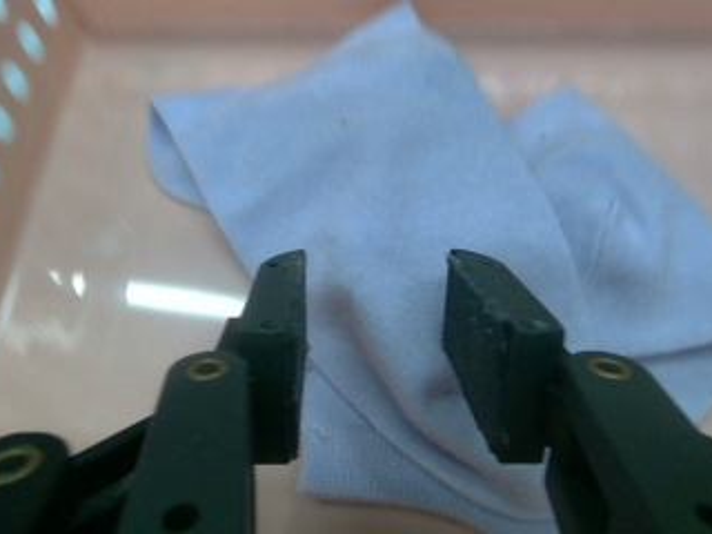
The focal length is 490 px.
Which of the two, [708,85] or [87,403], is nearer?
[87,403]

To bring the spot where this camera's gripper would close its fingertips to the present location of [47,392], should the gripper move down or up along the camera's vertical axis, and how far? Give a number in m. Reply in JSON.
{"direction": "down", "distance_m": 0.029}

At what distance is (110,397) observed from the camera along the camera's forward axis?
12.0 centimetres

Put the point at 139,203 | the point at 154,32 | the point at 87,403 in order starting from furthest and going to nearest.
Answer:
the point at 154,32 → the point at 139,203 → the point at 87,403

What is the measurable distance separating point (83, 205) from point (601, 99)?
0.17 meters

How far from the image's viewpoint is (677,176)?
0.457 ft

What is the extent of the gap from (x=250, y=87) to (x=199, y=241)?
57mm

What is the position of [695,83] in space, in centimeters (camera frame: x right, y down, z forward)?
(10.4, -5.6, 15.1)

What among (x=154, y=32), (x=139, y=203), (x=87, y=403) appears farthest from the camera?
(x=154, y=32)

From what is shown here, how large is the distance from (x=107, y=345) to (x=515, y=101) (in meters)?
0.14

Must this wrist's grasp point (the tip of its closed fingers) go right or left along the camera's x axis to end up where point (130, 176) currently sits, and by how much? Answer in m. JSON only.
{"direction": "left", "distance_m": 0.077}

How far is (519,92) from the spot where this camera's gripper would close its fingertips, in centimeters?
8.6

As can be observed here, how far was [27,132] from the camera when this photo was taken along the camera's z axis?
0.14 meters

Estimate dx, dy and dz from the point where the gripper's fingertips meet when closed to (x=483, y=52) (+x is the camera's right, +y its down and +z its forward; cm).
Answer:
(3.7, -7.7, 4.8)

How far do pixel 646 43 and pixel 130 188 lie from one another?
17.1 centimetres

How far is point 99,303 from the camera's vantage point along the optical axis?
5.47 inches

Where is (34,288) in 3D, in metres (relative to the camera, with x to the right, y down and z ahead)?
(-0.097, 0.006, 0.141)

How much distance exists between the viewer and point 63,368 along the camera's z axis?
133 mm

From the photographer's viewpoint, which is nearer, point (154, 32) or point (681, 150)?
point (681, 150)

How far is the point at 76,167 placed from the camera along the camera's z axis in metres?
0.15

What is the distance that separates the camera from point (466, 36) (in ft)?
0.53

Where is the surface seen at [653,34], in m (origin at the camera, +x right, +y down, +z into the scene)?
(0.095, -0.075, 0.158)

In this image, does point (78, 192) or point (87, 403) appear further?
point (78, 192)

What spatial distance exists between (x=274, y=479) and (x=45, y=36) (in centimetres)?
15.1

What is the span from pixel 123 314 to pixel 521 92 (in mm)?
138

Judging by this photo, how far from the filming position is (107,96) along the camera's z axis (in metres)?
0.16

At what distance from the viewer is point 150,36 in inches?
6.65
